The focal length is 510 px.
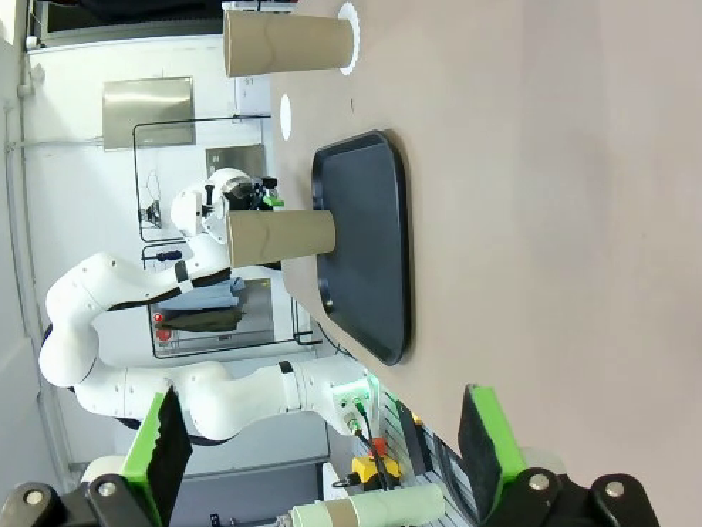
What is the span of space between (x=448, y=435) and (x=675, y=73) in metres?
0.382

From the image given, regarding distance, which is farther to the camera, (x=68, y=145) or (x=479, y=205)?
(x=68, y=145)

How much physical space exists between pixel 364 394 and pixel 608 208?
2.853 feet

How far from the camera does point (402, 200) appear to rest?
52.2cm

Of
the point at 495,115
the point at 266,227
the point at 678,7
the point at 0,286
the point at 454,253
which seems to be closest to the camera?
the point at 678,7

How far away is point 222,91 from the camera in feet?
13.900

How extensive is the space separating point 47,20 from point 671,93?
5107 millimetres

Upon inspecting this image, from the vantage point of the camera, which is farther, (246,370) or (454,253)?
(246,370)

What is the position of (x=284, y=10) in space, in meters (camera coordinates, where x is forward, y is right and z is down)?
(2.972, -0.396, -1.597)

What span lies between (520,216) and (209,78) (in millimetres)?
4374

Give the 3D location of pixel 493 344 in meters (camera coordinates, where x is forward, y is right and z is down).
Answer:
(0.398, 0.114, 0.064)

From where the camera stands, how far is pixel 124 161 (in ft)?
13.230

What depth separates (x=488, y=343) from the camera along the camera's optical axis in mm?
405

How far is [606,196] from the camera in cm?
26.9

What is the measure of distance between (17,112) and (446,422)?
455.1cm

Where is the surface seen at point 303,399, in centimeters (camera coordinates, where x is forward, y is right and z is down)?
(106.5, -9.9, 28.9)

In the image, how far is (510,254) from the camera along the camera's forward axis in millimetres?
366

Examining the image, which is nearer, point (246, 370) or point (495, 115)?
point (495, 115)

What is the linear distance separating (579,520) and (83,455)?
5038 millimetres

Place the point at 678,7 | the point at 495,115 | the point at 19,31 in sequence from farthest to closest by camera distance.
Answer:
1. the point at 19,31
2. the point at 495,115
3. the point at 678,7

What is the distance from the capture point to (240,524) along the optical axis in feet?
16.004

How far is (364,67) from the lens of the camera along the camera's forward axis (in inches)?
23.37

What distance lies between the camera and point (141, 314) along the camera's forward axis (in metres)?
4.155
